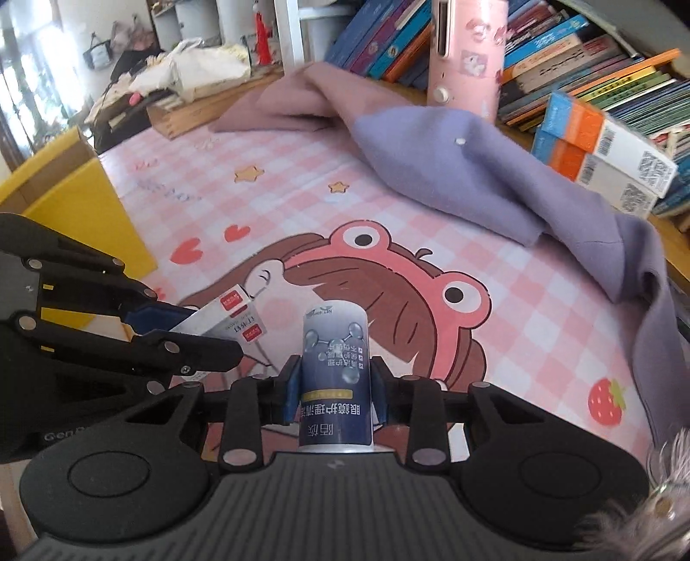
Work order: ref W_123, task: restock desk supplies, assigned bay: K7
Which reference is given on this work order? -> The work order's reference is W_123.
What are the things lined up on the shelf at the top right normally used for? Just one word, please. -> Reading
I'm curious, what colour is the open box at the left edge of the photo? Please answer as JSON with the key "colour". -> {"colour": "yellow"}
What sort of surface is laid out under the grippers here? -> A pink-and-white checked cartoon mat
If you measured straight from the point at <568, 211> to the dark blue cleaner bottle at pixel <335, 371> with a ruler, what would you get? -> In the real scene, the point at <568, 211> and the dark blue cleaner bottle at pixel <335, 371> are separated by 22.8 centimeters, point to point.
